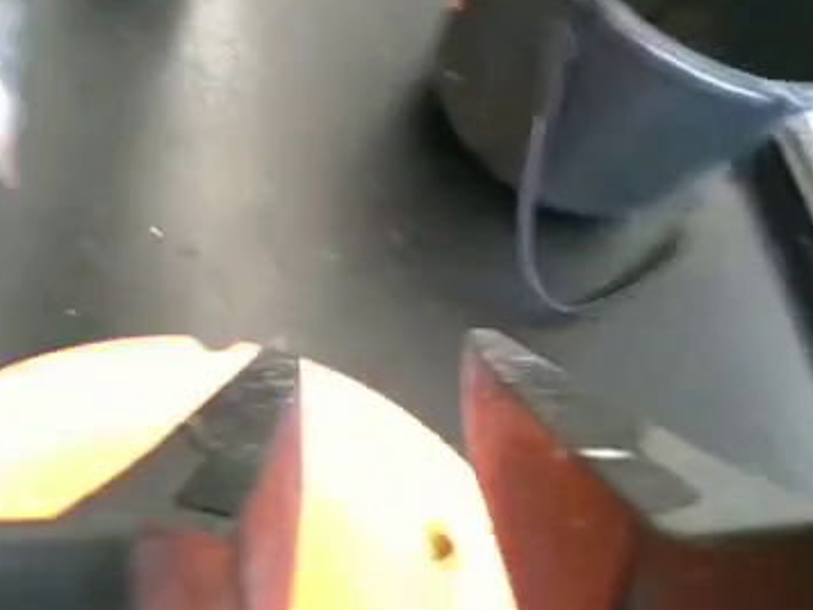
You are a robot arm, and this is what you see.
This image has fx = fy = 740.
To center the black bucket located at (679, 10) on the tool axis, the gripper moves 18.5 cm to the right and 3.6 cm up.
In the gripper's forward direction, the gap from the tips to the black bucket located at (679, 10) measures 31.0 cm.
